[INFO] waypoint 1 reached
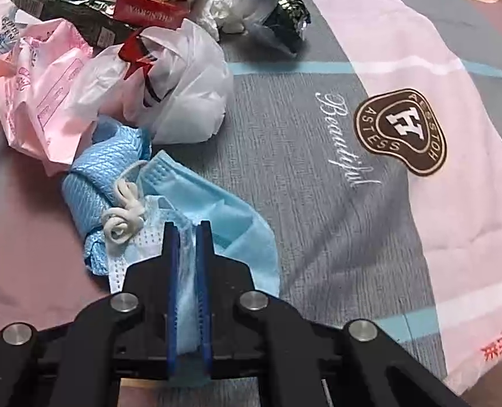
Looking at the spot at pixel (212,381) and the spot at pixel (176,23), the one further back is the spot at pixel (176,23).
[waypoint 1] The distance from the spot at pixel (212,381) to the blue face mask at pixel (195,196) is 8 cm.
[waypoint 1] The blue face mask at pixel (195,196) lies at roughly 14 cm from the camera.
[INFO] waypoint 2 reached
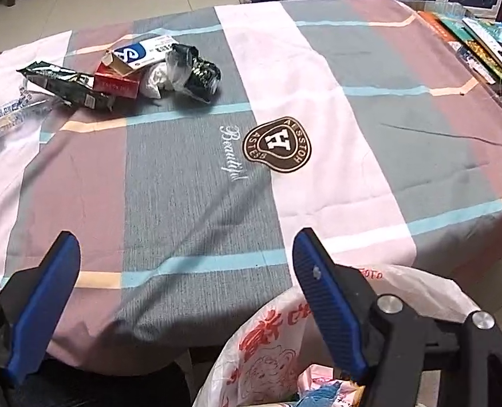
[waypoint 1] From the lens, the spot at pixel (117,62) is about 18 cm away.
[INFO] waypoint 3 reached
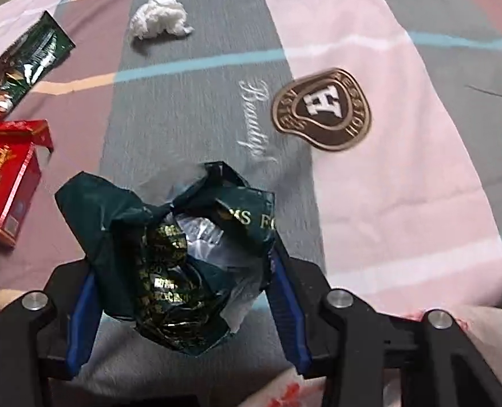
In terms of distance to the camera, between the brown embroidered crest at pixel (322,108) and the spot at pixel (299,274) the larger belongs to the brown embroidered crest at pixel (322,108).
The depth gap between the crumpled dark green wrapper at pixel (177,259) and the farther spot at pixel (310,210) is 13 cm.
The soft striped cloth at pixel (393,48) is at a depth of 29 cm.
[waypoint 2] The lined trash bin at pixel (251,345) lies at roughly 27 cm from the camera.
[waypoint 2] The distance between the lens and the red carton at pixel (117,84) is 38 cm.
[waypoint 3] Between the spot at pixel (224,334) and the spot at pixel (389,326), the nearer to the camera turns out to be the spot at pixel (389,326).
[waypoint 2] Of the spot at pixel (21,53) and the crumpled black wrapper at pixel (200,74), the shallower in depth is the crumpled black wrapper at pixel (200,74).
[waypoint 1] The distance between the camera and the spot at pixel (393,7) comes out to 34 cm.
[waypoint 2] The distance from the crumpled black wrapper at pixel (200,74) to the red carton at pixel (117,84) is 10 cm.
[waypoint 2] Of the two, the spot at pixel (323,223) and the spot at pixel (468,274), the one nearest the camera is the spot at pixel (323,223).
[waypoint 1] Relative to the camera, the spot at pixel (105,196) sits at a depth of 16 cm.
